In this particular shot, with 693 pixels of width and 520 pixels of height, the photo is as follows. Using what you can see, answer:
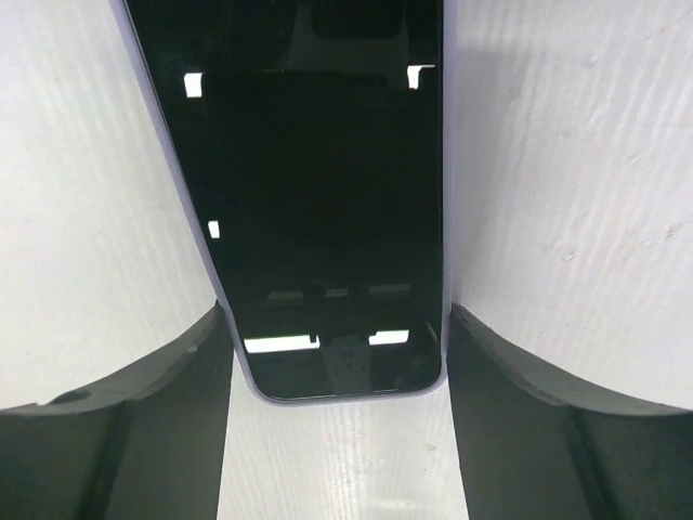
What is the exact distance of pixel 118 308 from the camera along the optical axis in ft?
0.530

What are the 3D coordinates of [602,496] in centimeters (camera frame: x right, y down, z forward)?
(3.8, 3.4, 6.2)

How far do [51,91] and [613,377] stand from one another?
0.207 metres

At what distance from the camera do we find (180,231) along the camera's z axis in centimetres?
14.0

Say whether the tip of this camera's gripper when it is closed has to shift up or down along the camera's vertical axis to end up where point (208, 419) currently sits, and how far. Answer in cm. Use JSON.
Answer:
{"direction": "down", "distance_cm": 2.4}

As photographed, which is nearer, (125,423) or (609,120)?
(125,423)

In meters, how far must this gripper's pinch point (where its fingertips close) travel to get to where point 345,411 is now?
0.054

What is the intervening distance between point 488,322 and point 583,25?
0.091m

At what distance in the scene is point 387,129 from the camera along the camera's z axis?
10.0cm

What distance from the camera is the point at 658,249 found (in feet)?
0.413

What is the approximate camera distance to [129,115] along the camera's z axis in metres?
0.121

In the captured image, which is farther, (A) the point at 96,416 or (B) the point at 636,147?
(B) the point at 636,147

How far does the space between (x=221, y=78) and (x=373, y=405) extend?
0.135 m

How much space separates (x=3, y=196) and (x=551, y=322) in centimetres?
19.0

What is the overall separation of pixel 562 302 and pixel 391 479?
0.399 feet

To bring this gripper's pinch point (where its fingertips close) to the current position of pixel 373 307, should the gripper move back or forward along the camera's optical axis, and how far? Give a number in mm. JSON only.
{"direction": "back", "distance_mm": 22}

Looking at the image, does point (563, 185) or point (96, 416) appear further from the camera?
point (563, 185)

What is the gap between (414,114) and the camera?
0.098 m

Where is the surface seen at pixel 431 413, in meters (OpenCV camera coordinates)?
(0.035, 0.061, 0.175)

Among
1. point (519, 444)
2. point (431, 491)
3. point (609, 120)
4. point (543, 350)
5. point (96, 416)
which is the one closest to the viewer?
point (96, 416)

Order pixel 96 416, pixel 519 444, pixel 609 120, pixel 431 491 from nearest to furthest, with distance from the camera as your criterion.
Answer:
pixel 96 416 < pixel 519 444 < pixel 609 120 < pixel 431 491

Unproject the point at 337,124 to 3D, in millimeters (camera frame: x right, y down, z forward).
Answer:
(-2, -33, 99)

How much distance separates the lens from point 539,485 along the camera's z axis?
7.7cm

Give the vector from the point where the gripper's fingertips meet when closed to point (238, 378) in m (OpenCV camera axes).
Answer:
(-0.044, 0.030, 0.027)

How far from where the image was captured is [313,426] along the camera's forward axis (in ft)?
0.615

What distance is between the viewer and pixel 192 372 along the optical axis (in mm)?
102

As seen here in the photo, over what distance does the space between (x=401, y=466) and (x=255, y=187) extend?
15.3cm
